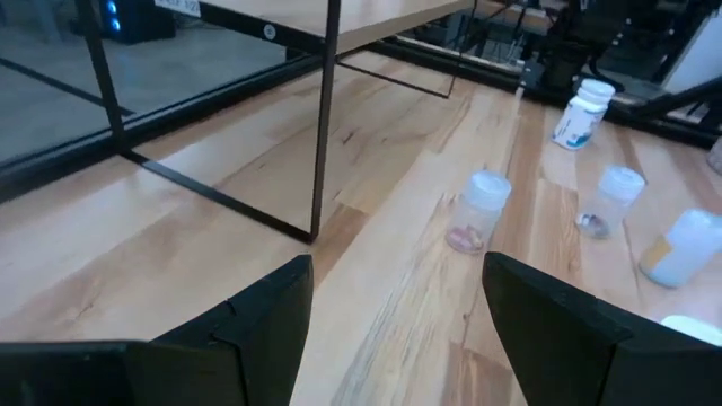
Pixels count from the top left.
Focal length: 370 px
### The small translucent bottle seen at 482,199 — real length?
0.07 m.

### I need the width of the small translucent bottle seen at 482,199.
0.03 m.

### Camera-to-small translucent bottle seen at 482,199 range?
0.27 m.

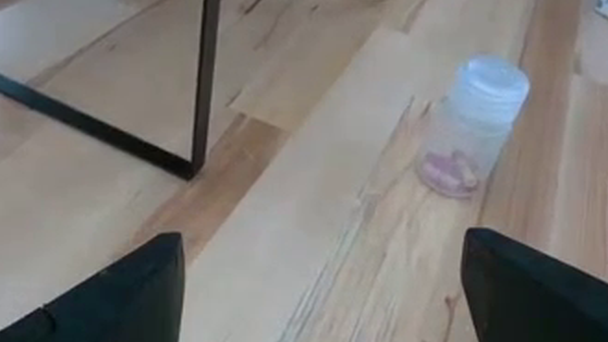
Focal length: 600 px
### Camera-to-small translucent bottle seen at 474,113 range?
0.26 m.

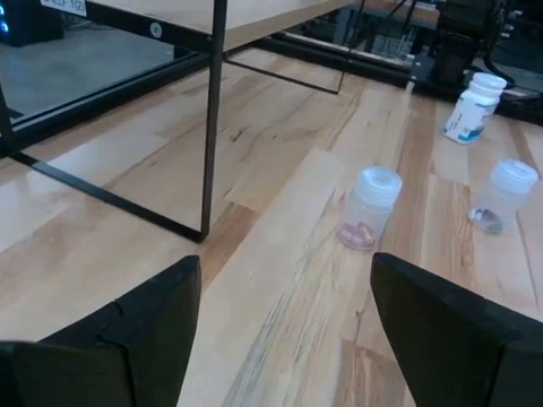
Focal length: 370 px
### Camera-to-small translucent bottle seen at 378,187 range?
0.27 m.

